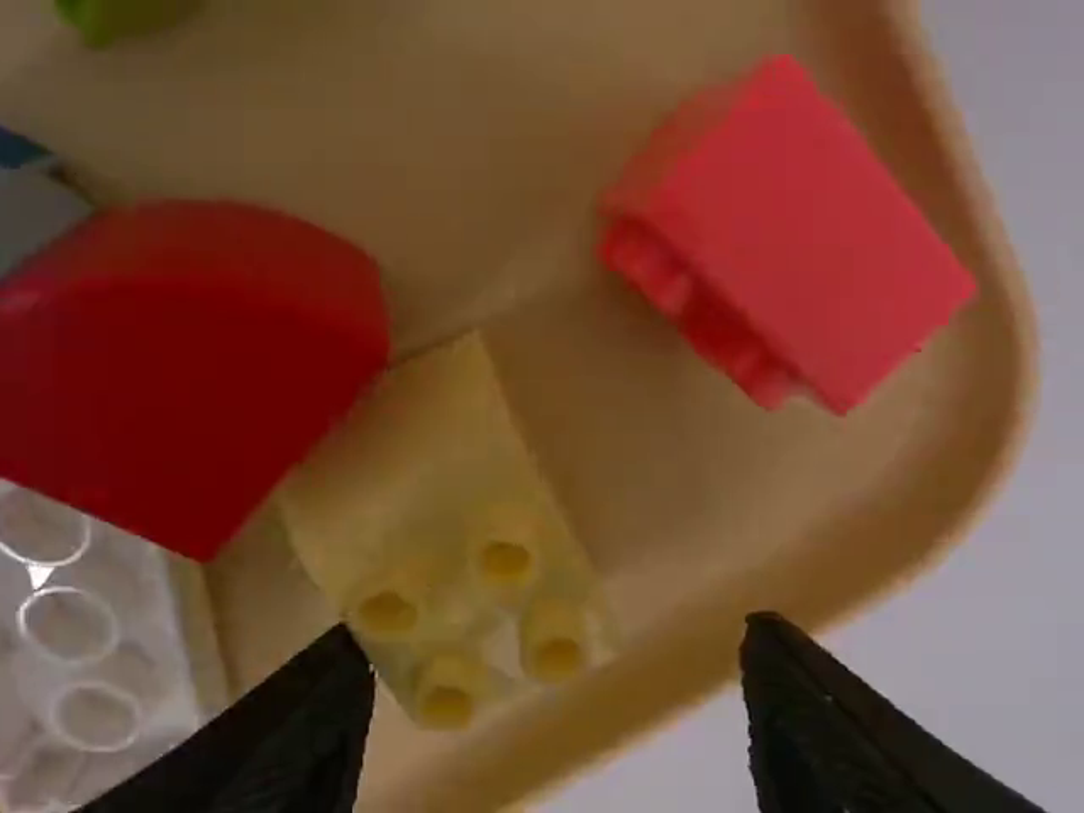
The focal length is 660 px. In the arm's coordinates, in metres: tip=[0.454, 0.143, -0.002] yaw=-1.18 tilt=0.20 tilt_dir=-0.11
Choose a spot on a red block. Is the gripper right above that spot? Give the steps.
Red block: at (815, 237)
Spot straight below the gripper: (559, 652)
Gap right in the image ~ 0.024 m
Gap up in the image ~ 0.058 m
Image right, in the arm's axes = (cos(yaw), sin(yaw)) = (cos(-1.18), sin(-1.18)) = (0.381, -0.925)
Image up, in the arm's axes = (-sin(yaw), cos(yaw)) = (0.925, 0.381)
Move = gap right * image right + gap up * image up = 0.024 * (0.381, -0.925) + 0.058 * (0.925, 0.381) = (0.063, 0.000) m
New position = tip + move = (0.454, 0.143) + (0.063, 0.000) = (0.517, 0.143) m
Length of the move = sqrt(0.063**2 + 0.000**2) = 0.063 m
Lined up (within 0.02 m)? 0.063 >= 0.02, so no
